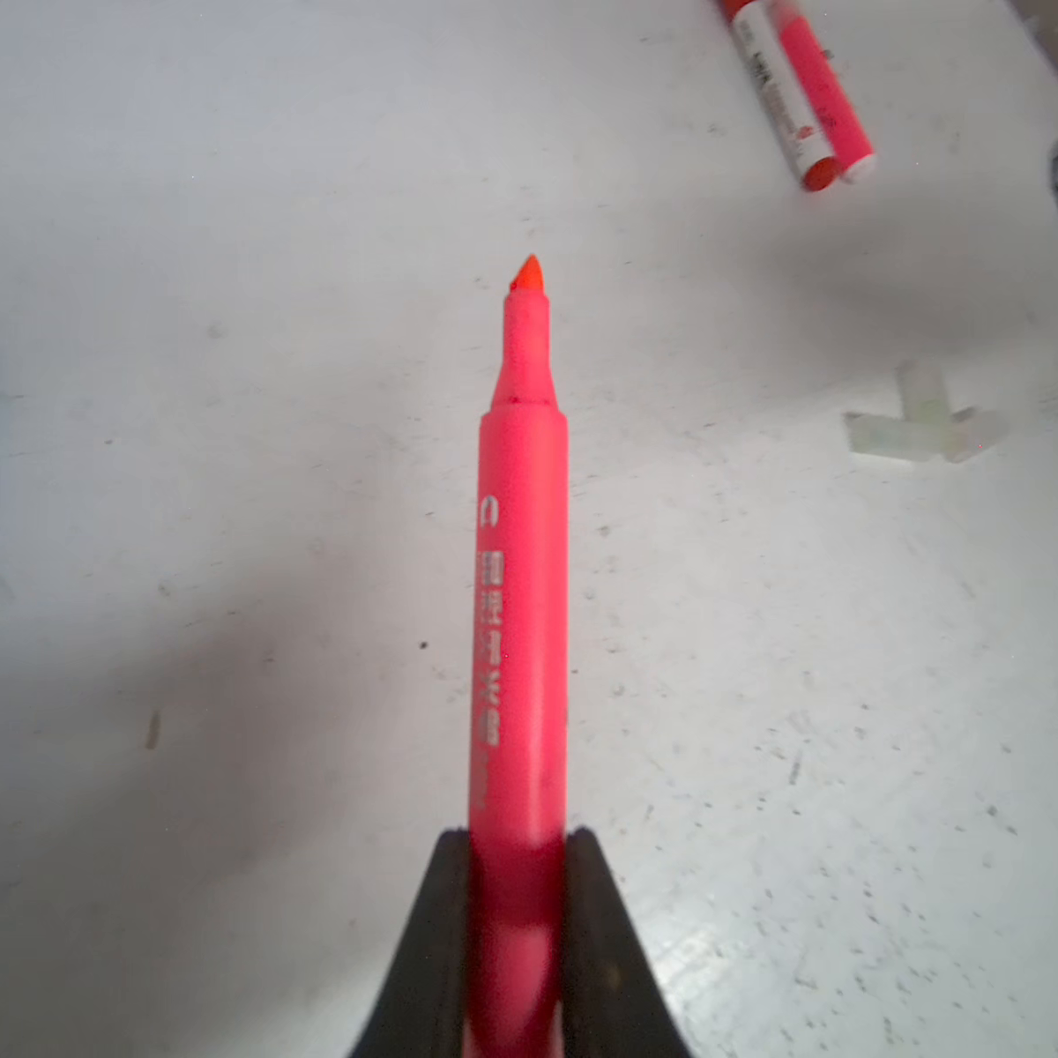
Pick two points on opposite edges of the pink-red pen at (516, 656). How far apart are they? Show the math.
Actual span ≈ 1.4 cm
Edges: (473, 656), (567, 657)
Apparent span = √((567 - 473)² + (657 - 656)²) = 94 px
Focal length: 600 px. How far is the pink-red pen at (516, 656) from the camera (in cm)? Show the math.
Depth = focal length × actual span / apparent span = 600 × 1.4 / 94 = 8.9 cm
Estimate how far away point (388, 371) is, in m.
0.194
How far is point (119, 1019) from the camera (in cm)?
12.5
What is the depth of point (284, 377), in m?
0.182
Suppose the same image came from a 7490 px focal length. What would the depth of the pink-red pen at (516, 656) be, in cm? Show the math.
Depth = focal length × actual span / apparent span = 7490 × 1.4 / 94 = 111.6 cm
